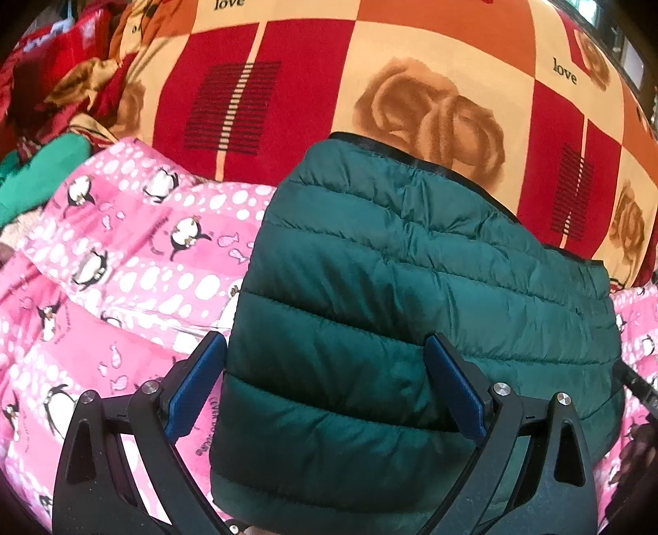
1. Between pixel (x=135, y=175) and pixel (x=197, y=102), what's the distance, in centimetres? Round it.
13 centimetres
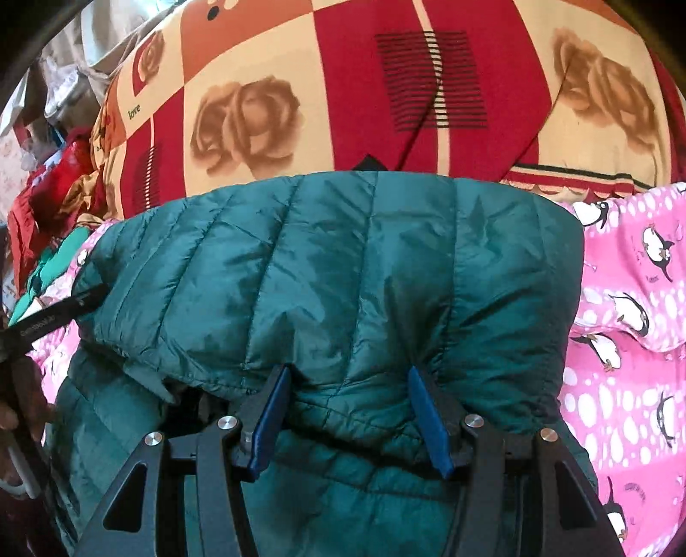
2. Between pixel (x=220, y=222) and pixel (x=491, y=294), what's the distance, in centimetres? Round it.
15 centimetres
